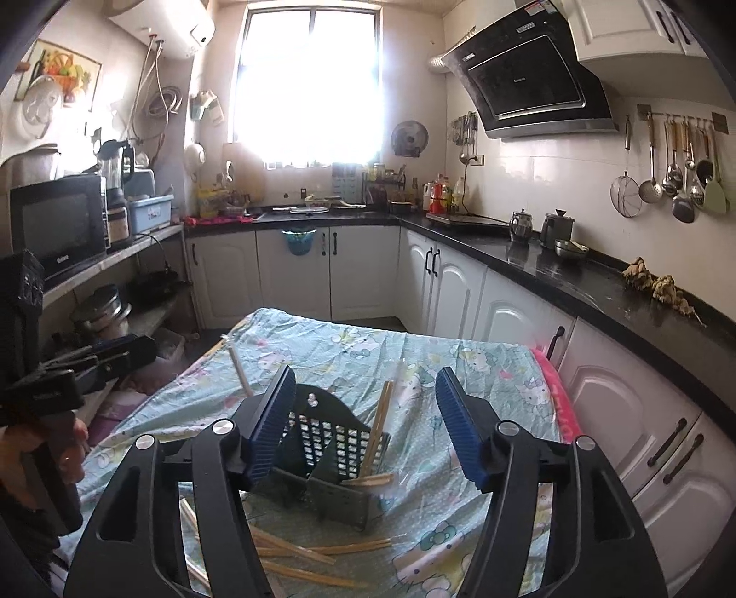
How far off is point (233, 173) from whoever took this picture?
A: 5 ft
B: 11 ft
A: 5 ft
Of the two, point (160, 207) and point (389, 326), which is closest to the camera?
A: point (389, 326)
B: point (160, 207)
B: point (160, 207)
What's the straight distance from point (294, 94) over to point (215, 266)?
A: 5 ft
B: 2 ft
A: 5 ft
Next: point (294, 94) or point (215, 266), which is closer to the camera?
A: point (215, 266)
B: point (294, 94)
A: point (215, 266)
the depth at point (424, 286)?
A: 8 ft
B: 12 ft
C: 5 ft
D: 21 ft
C: 5 ft
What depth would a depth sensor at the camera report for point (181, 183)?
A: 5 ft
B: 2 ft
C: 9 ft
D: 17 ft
A: 5 ft
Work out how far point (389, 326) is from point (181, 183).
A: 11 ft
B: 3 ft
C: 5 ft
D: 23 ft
C: 5 ft
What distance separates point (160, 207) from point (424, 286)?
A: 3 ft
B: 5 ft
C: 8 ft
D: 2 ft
B: 5 ft
